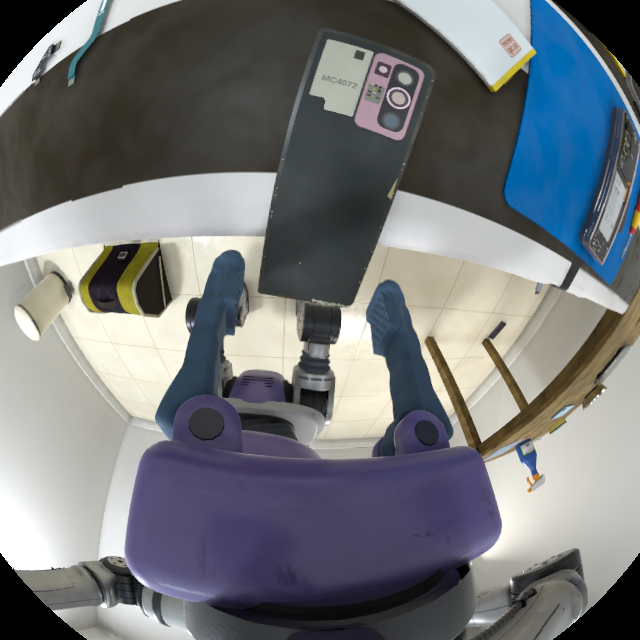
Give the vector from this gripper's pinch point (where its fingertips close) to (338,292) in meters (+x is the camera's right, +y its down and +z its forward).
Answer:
(0.017, 0.002, 0.011)

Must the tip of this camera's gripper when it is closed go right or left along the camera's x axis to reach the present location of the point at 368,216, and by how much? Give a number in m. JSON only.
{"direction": "right", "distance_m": 0.031}

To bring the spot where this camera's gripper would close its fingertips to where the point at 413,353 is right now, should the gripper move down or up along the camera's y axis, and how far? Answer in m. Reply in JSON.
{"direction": "down", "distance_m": 0.034}

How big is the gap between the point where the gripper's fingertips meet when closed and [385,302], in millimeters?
43

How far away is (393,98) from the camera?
0.239ft

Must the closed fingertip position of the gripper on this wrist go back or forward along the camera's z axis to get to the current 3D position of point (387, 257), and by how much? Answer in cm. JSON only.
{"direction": "forward", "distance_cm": 80.9}

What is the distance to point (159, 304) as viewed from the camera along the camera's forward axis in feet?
2.89

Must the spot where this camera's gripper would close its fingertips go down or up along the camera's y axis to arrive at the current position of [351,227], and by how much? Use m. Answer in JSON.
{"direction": "up", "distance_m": 0.030}

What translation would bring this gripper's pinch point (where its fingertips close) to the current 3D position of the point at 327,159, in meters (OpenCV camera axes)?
(0.009, -0.057, -0.039)

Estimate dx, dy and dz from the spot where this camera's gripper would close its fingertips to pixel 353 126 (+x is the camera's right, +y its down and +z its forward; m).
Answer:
(0.021, -0.071, -0.050)

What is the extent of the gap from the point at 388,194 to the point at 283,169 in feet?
0.18

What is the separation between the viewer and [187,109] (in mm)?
70

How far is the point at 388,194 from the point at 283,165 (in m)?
0.05

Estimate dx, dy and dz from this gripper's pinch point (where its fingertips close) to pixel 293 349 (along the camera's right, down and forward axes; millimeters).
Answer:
(-136, 177, 1130)

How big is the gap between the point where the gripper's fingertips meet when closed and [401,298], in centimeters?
5.2

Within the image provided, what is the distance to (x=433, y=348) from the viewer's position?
1.19 meters

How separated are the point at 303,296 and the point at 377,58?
14.1 cm

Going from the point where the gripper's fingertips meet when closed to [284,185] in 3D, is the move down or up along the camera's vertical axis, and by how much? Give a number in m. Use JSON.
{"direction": "up", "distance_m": 0.047}

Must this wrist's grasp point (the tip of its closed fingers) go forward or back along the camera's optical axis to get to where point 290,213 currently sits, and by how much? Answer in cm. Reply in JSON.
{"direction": "back", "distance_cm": 2.2}

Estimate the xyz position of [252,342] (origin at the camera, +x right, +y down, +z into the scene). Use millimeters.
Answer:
(-355, 118, 1215)
